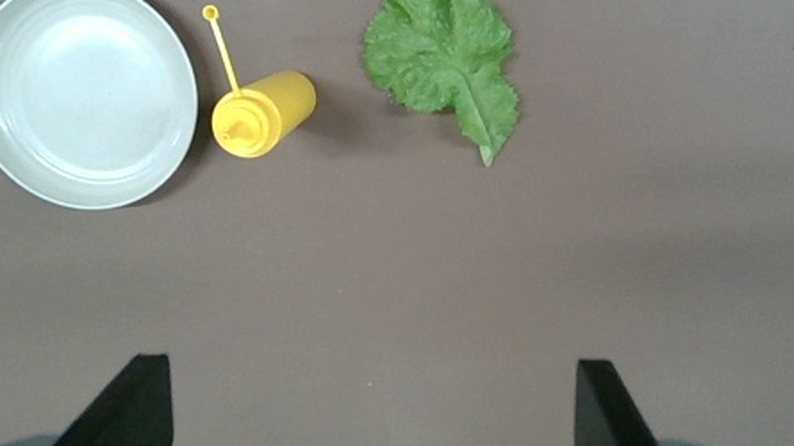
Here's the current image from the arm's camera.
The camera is 59.7 centimetres above the tabletop.
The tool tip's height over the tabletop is 44.5 centimetres.
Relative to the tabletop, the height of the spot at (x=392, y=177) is 0.0 centimetres.
